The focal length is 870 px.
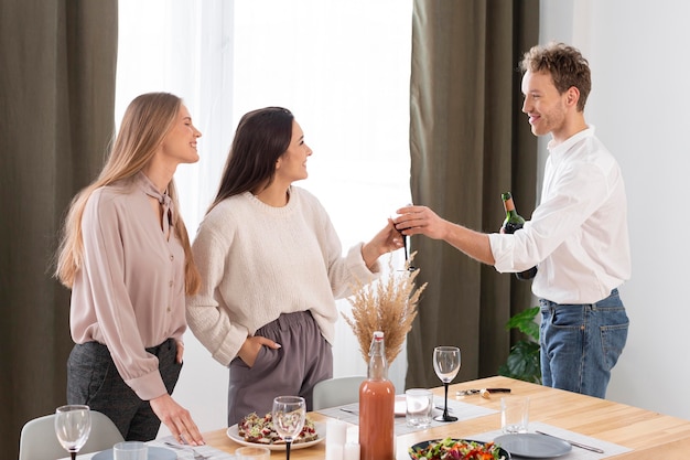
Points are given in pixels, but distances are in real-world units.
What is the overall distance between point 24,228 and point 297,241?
103 cm

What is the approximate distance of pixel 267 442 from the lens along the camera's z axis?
2.08 meters

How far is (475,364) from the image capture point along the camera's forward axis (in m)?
4.73

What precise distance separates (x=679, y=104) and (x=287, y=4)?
201cm

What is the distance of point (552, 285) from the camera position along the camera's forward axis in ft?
9.78

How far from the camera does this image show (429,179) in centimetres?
450

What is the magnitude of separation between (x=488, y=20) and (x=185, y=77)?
6.22 feet

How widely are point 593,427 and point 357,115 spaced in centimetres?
232

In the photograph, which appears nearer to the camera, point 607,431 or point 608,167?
point 607,431

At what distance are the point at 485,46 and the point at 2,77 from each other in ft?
8.62

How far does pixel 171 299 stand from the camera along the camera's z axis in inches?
101

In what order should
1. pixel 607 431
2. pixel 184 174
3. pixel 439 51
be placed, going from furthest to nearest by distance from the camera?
pixel 439 51
pixel 184 174
pixel 607 431

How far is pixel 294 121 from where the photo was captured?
9.54 feet

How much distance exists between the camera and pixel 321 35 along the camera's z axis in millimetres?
4148

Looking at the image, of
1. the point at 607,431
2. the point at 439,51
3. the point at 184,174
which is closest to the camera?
the point at 607,431

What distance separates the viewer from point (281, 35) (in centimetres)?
400

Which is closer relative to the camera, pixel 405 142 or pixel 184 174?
pixel 184 174

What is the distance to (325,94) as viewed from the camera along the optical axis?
4.18 meters

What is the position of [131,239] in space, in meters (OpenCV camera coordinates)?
(-0.60, 0.03, 2.44)

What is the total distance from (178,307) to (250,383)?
0.42 metres

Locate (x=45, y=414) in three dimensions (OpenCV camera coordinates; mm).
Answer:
(-1115, 686, 3242)

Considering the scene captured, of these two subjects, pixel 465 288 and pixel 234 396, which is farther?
pixel 465 288

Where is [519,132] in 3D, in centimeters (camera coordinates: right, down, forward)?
(99, -55, 495)
